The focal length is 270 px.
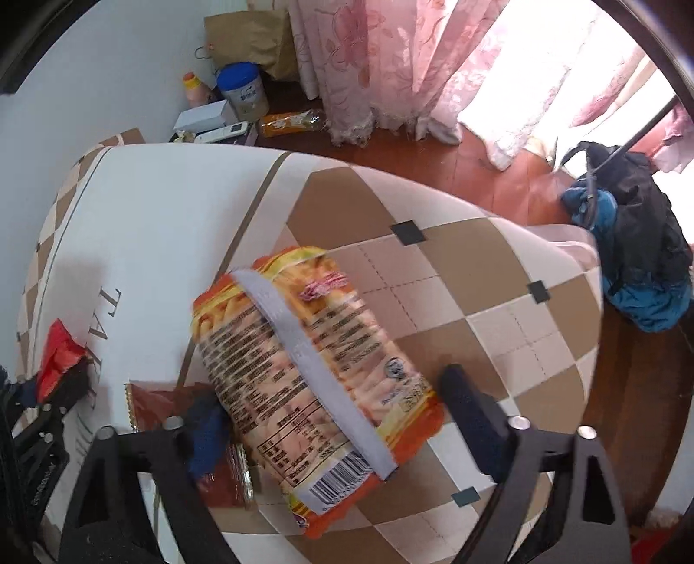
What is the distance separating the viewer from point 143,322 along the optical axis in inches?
4.87

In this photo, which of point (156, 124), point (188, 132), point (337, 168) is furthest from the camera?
point (188, 132)

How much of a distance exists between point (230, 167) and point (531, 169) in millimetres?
866

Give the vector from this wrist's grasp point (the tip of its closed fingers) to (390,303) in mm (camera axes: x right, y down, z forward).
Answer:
(19, -32, -9)

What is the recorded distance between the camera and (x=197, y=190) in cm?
13.7

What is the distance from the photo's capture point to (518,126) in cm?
46.3

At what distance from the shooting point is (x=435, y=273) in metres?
0.123

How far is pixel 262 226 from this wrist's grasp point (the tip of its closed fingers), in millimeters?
84

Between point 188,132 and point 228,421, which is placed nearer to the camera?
point 228,421

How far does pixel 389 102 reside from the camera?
52.5 cm

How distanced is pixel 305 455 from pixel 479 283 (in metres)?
0.110

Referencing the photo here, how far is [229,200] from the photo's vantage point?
0.439 feet

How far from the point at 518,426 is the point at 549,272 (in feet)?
0.335

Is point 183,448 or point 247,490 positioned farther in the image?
point 247,490

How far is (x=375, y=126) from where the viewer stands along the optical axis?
24.88 inches

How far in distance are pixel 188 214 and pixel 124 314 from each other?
7.6 centimetres

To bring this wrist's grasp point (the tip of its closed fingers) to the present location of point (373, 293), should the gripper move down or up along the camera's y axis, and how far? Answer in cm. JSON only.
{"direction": "up", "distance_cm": 3.7}

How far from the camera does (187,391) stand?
0.116m

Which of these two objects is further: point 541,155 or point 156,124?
point 541,155

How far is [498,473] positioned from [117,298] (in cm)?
21.3

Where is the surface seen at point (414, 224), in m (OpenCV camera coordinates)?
(0.035, -0.036, 0.130)

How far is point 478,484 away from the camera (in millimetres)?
101

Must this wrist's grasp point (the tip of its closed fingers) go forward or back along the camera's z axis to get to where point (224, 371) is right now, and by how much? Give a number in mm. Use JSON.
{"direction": "back", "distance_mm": 41}

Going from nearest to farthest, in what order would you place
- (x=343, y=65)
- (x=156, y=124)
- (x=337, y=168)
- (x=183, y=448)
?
(x=183, y=448), (x=337, y=168), (x=343, y=65), (x=156, y=124)

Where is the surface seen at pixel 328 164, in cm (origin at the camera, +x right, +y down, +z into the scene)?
(-1.0, -7.5, 14.1)

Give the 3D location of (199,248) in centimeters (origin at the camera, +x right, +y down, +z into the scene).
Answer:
(-8.0, -2.5, 12.9)
